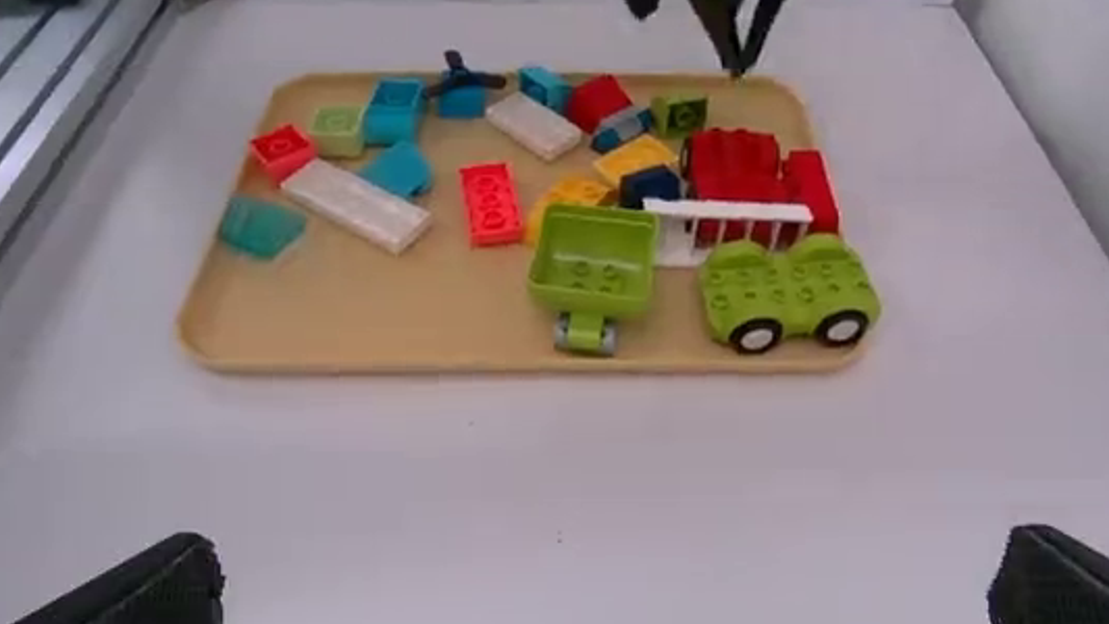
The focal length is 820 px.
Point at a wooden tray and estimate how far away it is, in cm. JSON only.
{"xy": [340, 304], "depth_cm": 46.2}
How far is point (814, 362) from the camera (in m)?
0.44
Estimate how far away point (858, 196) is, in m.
0.55
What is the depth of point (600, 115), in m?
0.56
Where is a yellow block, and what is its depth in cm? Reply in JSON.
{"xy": [643, 152], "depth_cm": 52.6}
